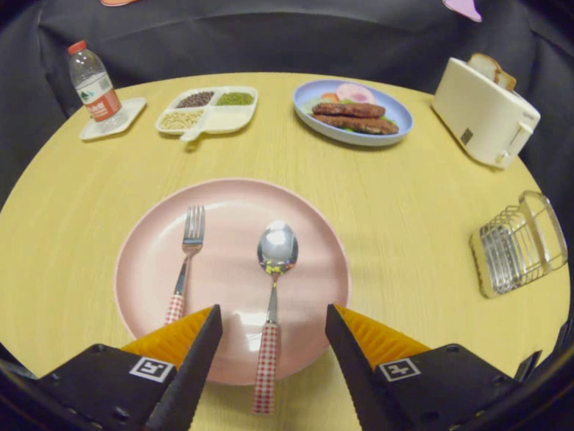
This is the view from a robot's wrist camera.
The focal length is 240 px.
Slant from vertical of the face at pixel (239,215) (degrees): 85
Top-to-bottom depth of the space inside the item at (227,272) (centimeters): 2.2
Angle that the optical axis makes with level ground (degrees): 58
